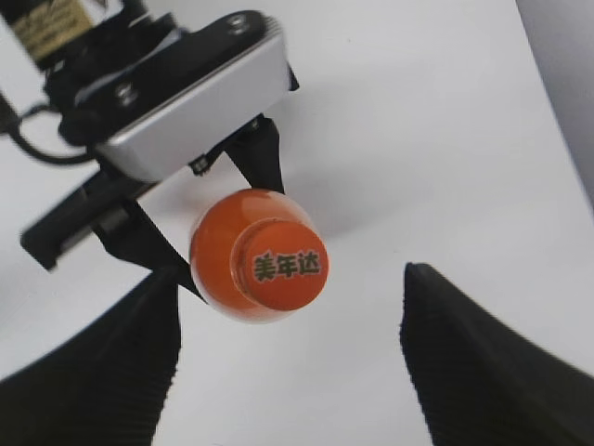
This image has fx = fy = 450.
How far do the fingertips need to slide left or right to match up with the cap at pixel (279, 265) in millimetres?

left by 4 millimeters

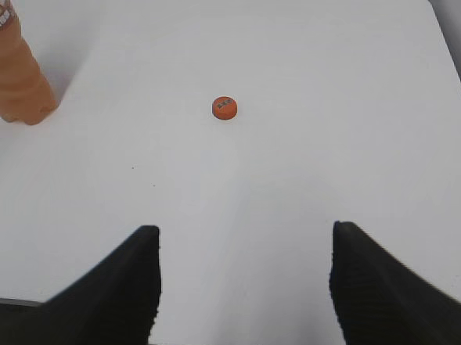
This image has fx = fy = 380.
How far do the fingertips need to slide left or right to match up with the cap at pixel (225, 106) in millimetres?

left by 21 millimeters

